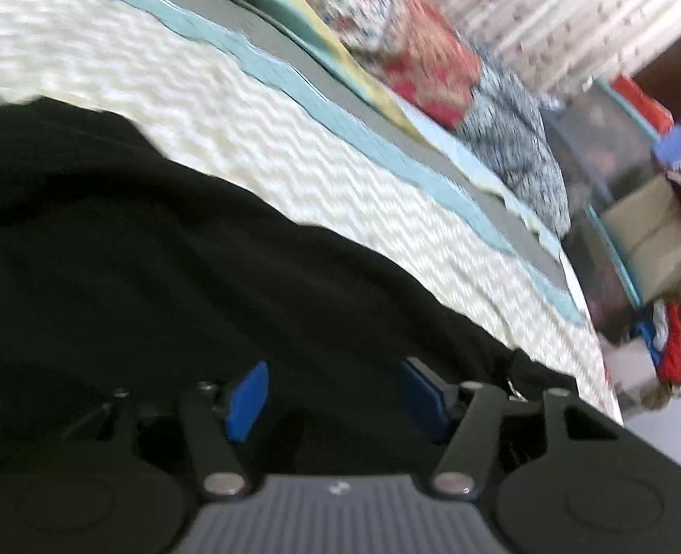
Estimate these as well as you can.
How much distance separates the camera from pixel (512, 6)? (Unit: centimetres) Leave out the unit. 110.3
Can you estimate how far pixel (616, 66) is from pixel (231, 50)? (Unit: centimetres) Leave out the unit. 166.8
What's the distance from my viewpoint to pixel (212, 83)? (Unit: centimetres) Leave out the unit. 36.8
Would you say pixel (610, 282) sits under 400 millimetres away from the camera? No
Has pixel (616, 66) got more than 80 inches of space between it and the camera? No
